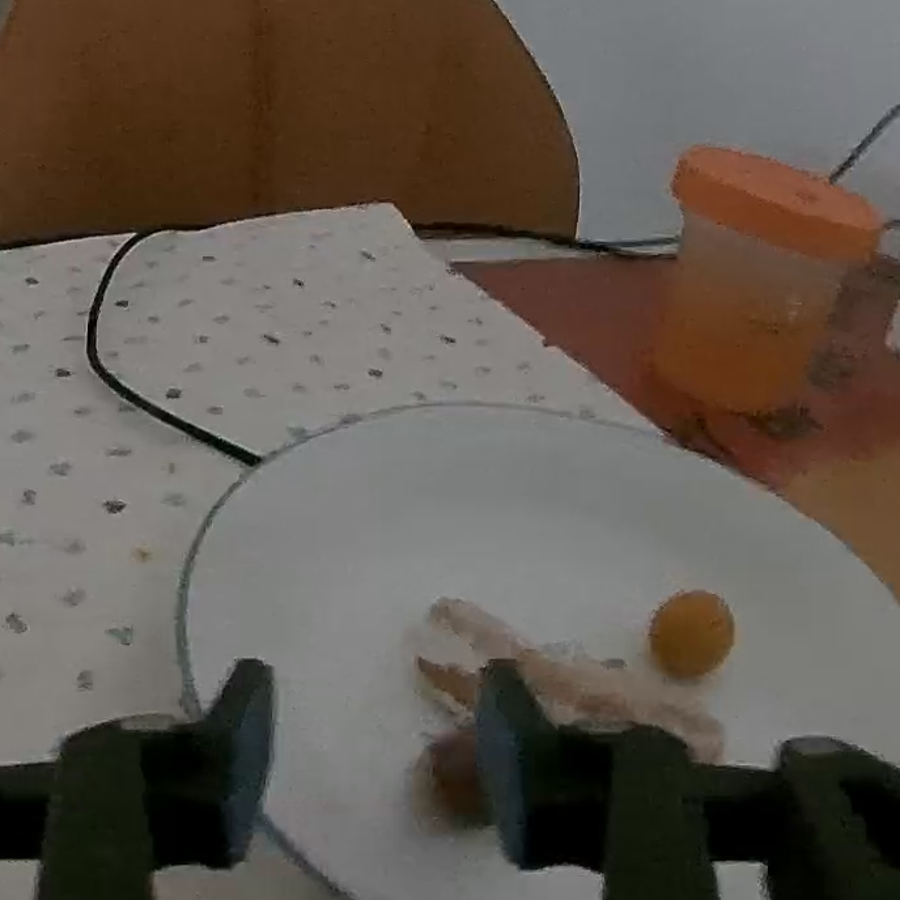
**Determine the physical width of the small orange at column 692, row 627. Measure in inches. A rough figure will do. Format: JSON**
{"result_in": 1}

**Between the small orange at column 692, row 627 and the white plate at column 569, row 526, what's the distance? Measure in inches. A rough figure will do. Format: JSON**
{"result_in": 2}

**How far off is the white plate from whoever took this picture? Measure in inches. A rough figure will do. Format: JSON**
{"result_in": 12}

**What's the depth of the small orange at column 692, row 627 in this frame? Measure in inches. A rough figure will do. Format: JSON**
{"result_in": 10}

